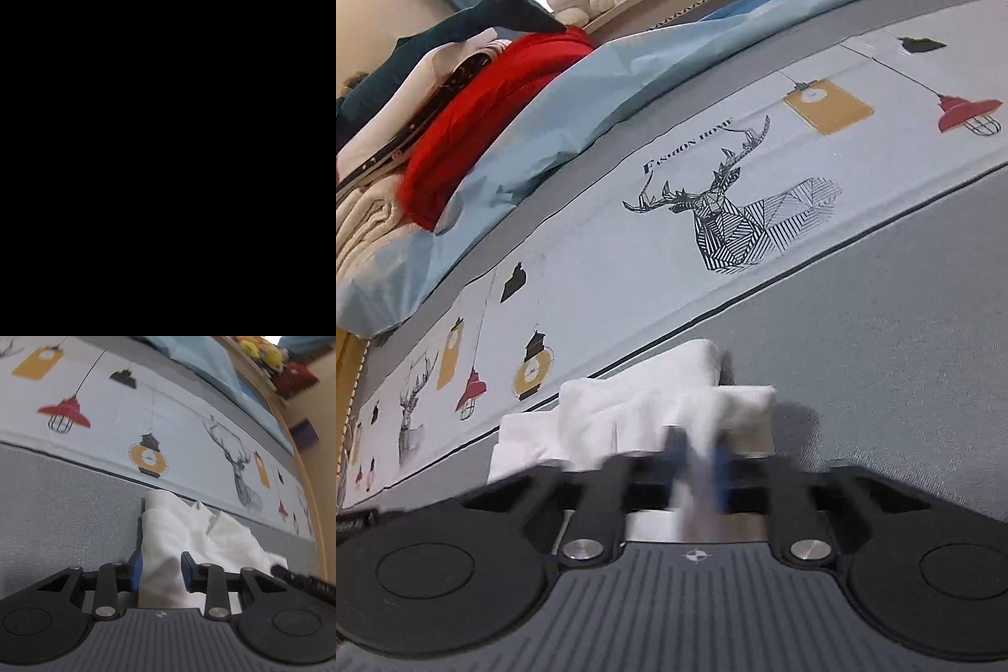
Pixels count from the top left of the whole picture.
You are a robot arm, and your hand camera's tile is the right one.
What's the distance to the point at (x=664, y=343) from the camera position?
Answer: 0.290 meters
Need depth of the point at (x=752, y=101) from the camera.
Answer: 0.399 meters
Is the light blue sheet at (x=578, y=103) farther from the camera than the point at (x=900, y=151)? (Y/N)
Answer: Y
Find the distance between the point at (x=387, y=403) and the camera.
Answer: 0.701 meters
